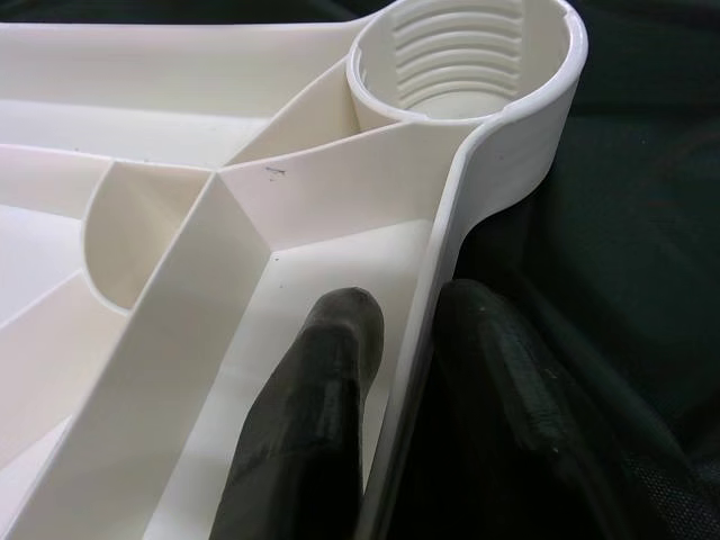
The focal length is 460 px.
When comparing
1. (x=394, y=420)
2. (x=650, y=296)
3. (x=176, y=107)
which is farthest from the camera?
(x=176, y=107)

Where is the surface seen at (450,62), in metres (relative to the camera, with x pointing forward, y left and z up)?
(0.148, -0.028, 0.067)

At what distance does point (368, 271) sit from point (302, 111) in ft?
0.175

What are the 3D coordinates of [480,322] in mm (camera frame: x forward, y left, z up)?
(74, -19, -9)

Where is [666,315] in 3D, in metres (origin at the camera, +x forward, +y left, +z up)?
(0.105, -0.070, -0.011)

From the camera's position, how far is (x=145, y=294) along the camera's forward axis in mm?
111

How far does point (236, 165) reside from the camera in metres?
0.125

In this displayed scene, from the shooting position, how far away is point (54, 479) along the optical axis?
3.64 inches

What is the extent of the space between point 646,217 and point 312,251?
95 millimetres

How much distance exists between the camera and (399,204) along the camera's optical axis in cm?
12.8

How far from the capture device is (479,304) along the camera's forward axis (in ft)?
0.256

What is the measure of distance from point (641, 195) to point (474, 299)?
7.7cm

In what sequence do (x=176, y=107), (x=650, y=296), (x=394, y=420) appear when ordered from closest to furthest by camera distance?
(x=394, y=420)
(x=650, y=296)
(x=176, y=107)

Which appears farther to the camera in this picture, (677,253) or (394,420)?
(677,253)

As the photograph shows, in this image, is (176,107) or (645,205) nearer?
(645,205)

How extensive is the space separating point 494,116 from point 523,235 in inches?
1.61

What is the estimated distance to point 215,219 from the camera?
5.09 inches

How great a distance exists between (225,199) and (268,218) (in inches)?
0.54

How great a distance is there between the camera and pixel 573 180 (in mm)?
132

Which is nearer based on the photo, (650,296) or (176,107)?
(650,296)

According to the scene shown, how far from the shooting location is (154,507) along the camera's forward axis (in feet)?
0.376

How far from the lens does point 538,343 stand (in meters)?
0.068

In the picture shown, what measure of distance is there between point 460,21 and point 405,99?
0.028m
